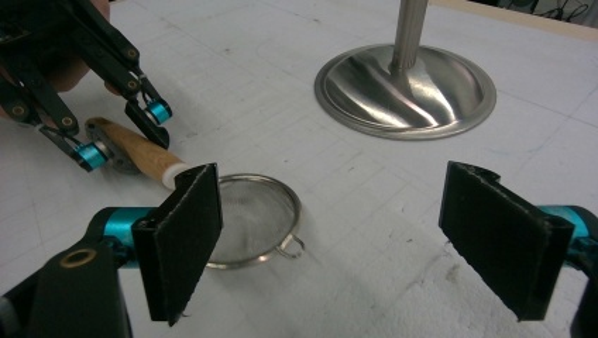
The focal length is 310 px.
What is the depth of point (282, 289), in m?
0.150
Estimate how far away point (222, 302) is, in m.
0.148
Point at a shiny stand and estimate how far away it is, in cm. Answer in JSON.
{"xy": [404, 90], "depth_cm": 24.3}
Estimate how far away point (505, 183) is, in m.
0.180
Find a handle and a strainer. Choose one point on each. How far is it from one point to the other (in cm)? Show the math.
Handle: at (154, 159), depth ≈ 19.1 cm
Strainer: at (260, 202), depth ≈ 18.8 cm
Difference across the image ≈ 7.2 cm
Depth difference = 19.1 − 18.8 = 0.3 cm
Distance = √(difference across the image² + depth difference²) = √(7.2² + 0.3²) = 7.2 cm
